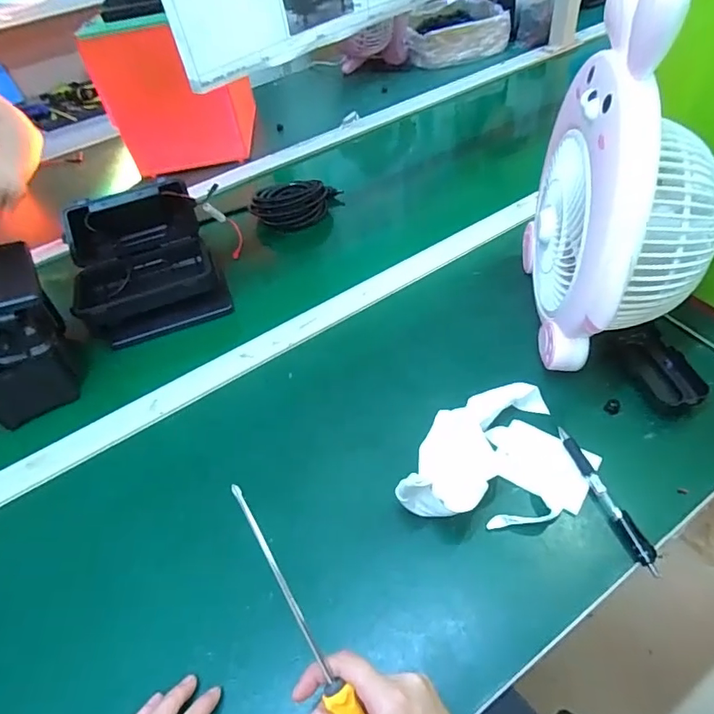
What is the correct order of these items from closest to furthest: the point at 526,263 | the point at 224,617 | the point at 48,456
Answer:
1. the point at 224,617
2. the point at 48,456
3. the point at 526,263

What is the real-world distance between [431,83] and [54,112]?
5.435 ft

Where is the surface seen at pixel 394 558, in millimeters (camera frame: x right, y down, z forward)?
(32, 176, 440)

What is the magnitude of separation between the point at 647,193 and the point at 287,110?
107.1 centimetres

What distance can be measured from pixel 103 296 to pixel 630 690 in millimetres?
1112

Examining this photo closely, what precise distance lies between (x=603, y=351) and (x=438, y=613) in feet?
1.065

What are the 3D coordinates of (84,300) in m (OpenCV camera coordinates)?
(-0.364, -0.076, 0.674)

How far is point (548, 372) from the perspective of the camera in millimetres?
542

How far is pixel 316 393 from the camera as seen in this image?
22.05 inches

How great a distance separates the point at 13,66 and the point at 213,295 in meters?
2.347

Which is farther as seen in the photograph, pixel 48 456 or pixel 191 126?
pixel 191 126

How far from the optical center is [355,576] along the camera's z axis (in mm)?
430

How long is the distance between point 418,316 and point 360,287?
0.094m

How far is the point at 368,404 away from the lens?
1.792 feet

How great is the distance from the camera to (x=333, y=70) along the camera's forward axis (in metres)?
1.236

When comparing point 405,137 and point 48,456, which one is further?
point 405,137

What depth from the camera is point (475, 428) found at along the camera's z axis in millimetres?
486

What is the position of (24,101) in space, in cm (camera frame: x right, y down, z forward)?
(-135.0, -103.8, 204.6)

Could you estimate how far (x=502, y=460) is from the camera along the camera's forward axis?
48.1cm

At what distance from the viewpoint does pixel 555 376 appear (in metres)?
0.537

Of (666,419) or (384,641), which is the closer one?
(384,641)

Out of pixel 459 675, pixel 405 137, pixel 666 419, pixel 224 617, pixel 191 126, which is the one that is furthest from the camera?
pixel 405 137

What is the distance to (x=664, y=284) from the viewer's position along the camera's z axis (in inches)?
18.06
